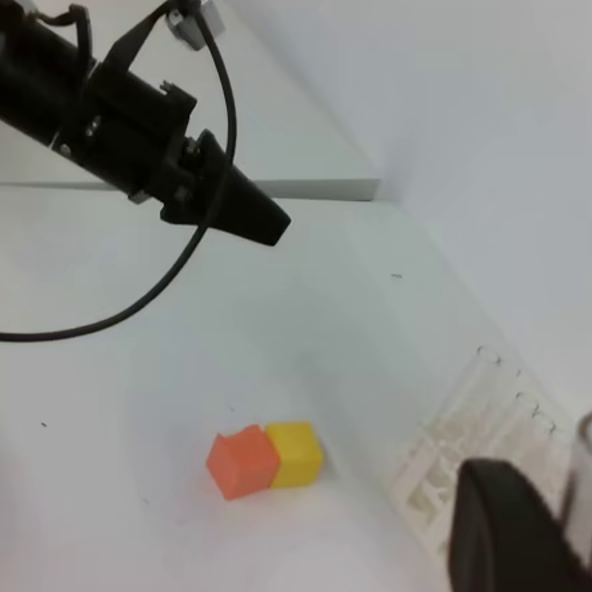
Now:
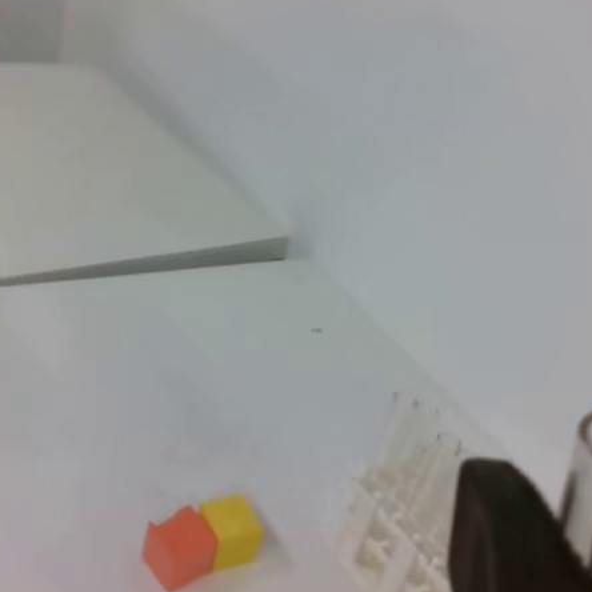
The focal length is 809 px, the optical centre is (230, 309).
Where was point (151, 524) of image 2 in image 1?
[219, 436]
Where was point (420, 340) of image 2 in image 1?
[501, 300]
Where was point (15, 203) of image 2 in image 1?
hidden
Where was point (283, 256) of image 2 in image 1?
[372, 198]
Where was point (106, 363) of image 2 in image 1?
[189, 278]
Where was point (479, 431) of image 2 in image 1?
[546, 398]
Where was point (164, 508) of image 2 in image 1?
[231, 423]
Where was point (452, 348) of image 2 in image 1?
[533, 313]
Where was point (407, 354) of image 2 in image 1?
[484, 312]
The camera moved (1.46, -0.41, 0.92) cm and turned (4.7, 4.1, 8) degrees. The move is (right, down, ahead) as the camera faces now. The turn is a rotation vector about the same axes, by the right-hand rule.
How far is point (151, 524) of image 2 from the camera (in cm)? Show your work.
Same point in image 1: (219, 436)
Lens distortion: small
With the camera's turn undone = (219, 436) rotated by (-4.7, -4.1, -8) degrees = (183, 510)
Disparity in x = 183 - 151 = 32 px
Pixels from centre = 183 - 230 = -47 px
Depth = (focal length * move right - pixels from centre * move ahead) / disparity = (809 * 1.46 - (-47) * 0.92) / 32 = (1181.14 - (-43.24)) / 32 = 1224.38 / 32 = 38.3 cm
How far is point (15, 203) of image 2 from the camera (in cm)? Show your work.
Same point in image 1: hidden, so can't triangulate
Depth by eye ≈ 64.3 cm
